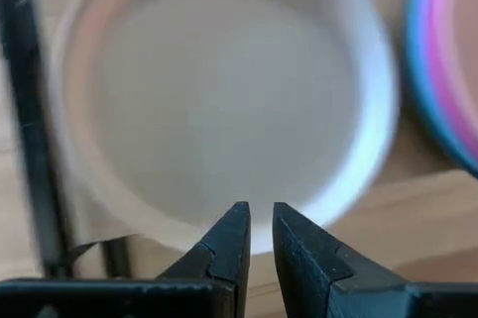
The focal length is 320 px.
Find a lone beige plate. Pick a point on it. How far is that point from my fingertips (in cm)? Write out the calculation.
Where the fingertips would meet: at (264, 217), depth ≈ 11.0 cm
Lone beige plate: at (224, 109), depth ≈ 19.5 cm
Ahead = object depth - fingertip depth = 19.5 - 11.0 = 8.5 cm
Right of the fingertips ≈ -1.6 cm
Down from the fingertips ≈ -5.0 cm
Straight-line distance = √(ahead² + right² + down²) = √(8.5² + (-1.6)² + (-5.0)²) = 10.0 cm
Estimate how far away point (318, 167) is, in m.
0.198
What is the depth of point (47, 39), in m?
0.175
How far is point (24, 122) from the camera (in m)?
0.152
